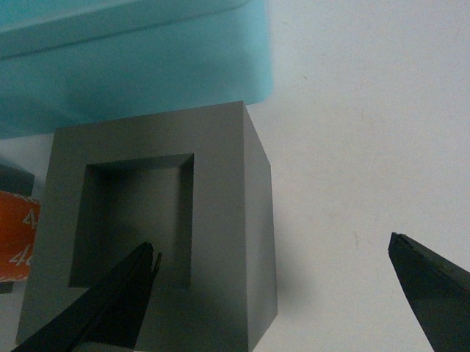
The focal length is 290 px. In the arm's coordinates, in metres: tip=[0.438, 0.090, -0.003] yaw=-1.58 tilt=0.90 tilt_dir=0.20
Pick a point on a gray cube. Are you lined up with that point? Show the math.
Gray cube: at (220, 147)
Where the gripper would land if lowered vertically: (263, 248)
Gap right in the picture ≈ -0.013 m
Gap up in the picture ≈ 0.036 m
Picture right, in the arm's axes = (cos(yaw), sin(yaw)) = (cos(-1.58), sin(-1.58)) = (-0.009, -1.000)
Picture up, in the arm's axes = (-sin(yaw), cos(yaw)) = (1.000, -0.009)
Move = gap right * picture right + gap up * picture up = -0.013 * (-0.009, -1.000) + 0.036 * (1.000, -0.009) = (0.036, 0.013) m
New position = tip + move = (0.438, 0.090) + (0.036, 0.013) = (0.474, 0.103) m
Distance to move = sqrt(0.036^2 + 0.013^2) = 0.038 m
Lined up (within 0.02 m)? 0.038 >= 0.02, so no
